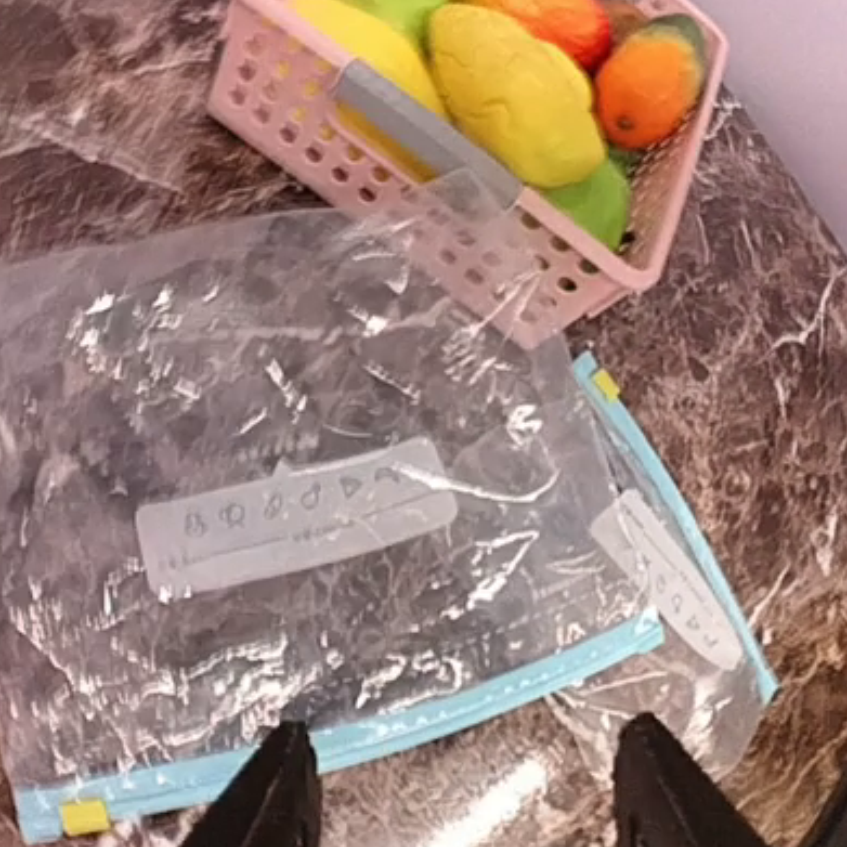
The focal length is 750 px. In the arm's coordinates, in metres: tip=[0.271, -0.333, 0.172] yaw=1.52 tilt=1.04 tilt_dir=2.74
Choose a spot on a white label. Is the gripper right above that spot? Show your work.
White label: at (300, 518)
Spot straight below the gripper: (223, 741)
Gap right in the image: about 0.022 m
Gap up in the image: about 0.082 m
Image right, in the arm's axes = (cos(yaw), sin(yaw)) = (cos(1.52), sin(1.52)) = (0.051, 0.999)
Image up, in the arm's axes = (-sin(yaw), cos(yaw)) = (-0.999, 0.051)
Move = gap right * image right + gap up * image up = 0.022 * (0.051, 0.999) + 0.082 * (-0.999, 0.051) = (-0.081, 0.026) m
Goal = tip + move = (0.271, -0.333) + (-0.081, 0.026) = (0.190, -0.307) m
Length of the move = sqrt((-0.081)^2 + 0.026^2) = 0.085 m
Lined up (within 0.02 m)? 0.085 >= 0.02, so no
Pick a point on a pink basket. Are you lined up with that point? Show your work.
Pink basket: at (284, 79)
Spot straight below the gripper: (223, 741)
Gap right in the image: about -0.022 m (as if seen from straight overhead; perspective puts the point's pixel right of the landing spot)
Gap up in the image: about 0.239 m
Image right, in the arm's axes = (cos(yaw), sin(yaw)) = (cos(1.52), sin(1.52)) = (0.051, 0.999)
Image up, in the arm's axes = (-sin(yaw), cos(yaw)) = (-0.999, 0.051)
Move = gap right * image right + gap up * image up = -0.022 * (0.051, 0.999) + 0.239 * (-0.999, 0.051) = (-0.240, -0.010) m
Goal = tip + move = (0.271, -0.333) + (-0.240, -0.010) = (0.031, -0.343) m
Length of the move = sqrt((-0.240)^2 + (-0.010)^2) = 0.240 m
Lined up (within 0.02 m)? 0.240 >= 0.02, so no
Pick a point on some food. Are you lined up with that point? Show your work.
Food: at (650, 79)
Spot straight below the gripper: (223, 741)
Gap right in the image: about 0.148 m
Gap up in the image: about 0.298 m
Image right, in the arm's axes = (cos(yaw), sin(yaw)) = (cos(1.52), sin(1.52)) = (0.051, 0.999)
Image up, in the arm's axes = (-sin(yaw), cos(yaw)) = (-0.999, 0.051)
Move = gap right * image right + gap up * image up = 0.148 * (0.051, 0.999) + 0.298 * (-0.999, 0.051) = (-0.290, 0.163) m
Goal = tip + move = (0.271, -0.333) + (-0.290, 0.163) = (-0.019, -0.170) m
Length of the move = sqrt((-0.290)^2 + 0.163^2) = 0.333 m
Lined up (within 0.02 m)? 0.333 >= 0.02, so no
